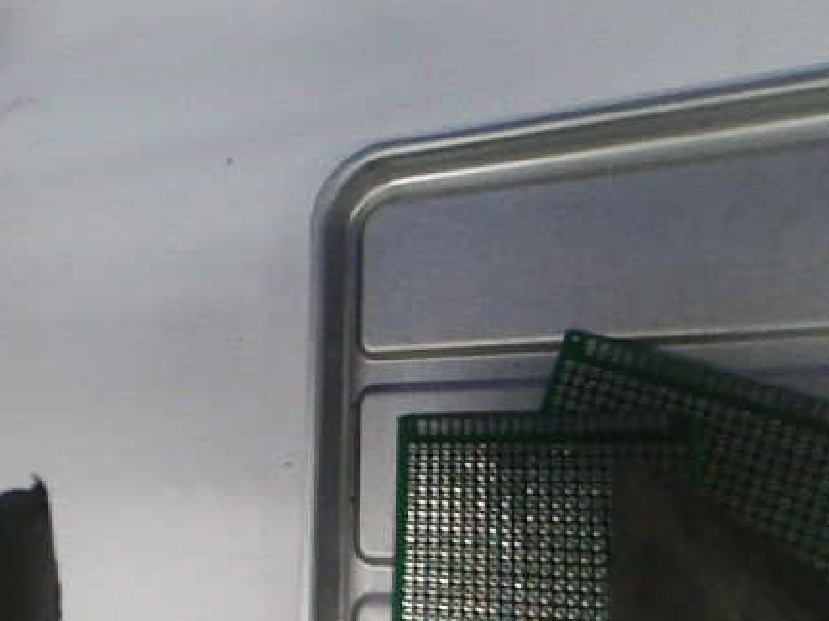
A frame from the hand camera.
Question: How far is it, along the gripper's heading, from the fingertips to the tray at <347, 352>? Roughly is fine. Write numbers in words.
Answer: Ten centimetres.

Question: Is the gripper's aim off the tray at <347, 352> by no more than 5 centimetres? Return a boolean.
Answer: True

